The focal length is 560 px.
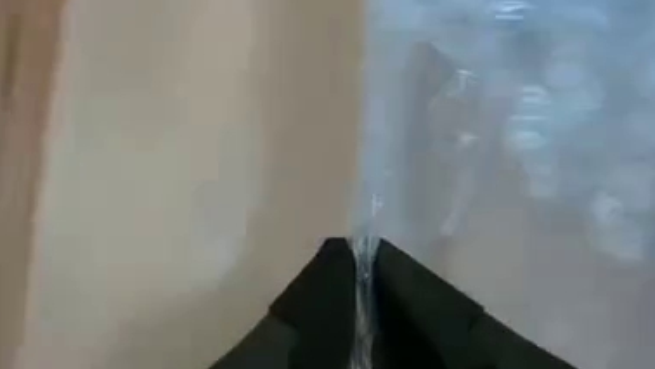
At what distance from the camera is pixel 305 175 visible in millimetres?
146

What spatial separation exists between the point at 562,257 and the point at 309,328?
0.359ft

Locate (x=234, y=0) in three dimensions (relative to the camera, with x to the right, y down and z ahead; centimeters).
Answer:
(-2.5, -5.0, 14.9)

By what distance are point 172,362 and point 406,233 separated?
0.065 m

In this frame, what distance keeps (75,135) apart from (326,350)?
0.090 metres

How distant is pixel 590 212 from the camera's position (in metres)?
0.157

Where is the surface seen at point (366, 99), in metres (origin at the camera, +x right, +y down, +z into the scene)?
(0.010, -0.023, 0.153)

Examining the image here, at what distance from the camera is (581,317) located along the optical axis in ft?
0.510

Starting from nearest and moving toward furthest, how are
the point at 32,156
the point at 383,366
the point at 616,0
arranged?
the point at 383,366, the point at 32,156, the point at 616,0

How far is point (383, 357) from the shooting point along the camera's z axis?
8.8 cm

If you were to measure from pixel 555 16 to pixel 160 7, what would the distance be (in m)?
0.108

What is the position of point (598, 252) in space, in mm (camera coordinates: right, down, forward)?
(75, 18, 158)

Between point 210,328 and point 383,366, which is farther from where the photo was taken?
point 210,328

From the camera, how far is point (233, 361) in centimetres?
6.2

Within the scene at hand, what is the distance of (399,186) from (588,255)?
0.057 meters

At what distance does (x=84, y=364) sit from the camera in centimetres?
11.9

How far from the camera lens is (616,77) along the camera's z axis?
0.160 meters

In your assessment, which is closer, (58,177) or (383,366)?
(383,366)

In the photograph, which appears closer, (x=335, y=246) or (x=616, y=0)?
(x=335, y=246)

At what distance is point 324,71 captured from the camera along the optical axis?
0.154 m

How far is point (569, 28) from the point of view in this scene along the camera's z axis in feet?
0.518

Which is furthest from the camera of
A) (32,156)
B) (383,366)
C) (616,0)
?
(616,0)

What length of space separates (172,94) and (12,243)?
0.162 feet
